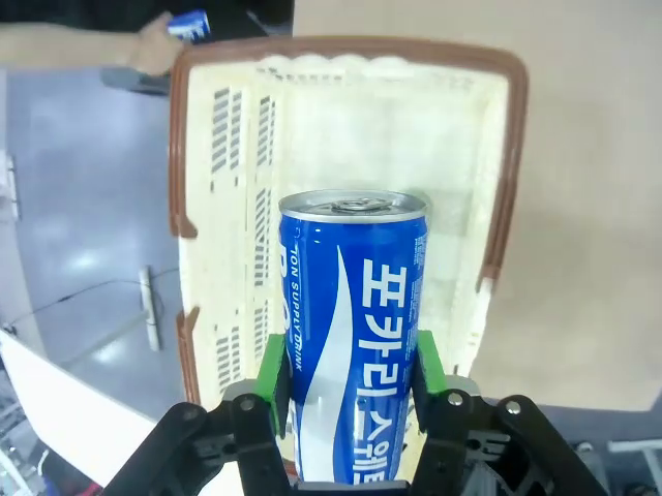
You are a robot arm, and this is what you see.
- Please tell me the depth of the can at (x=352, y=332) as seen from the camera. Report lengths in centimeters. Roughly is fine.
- 11 cm
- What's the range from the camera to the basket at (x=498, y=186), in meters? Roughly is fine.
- 0.21 m
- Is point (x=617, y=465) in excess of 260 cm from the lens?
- nope
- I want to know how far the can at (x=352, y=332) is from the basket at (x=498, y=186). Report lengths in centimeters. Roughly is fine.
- 15 cm
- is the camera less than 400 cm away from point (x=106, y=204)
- yep
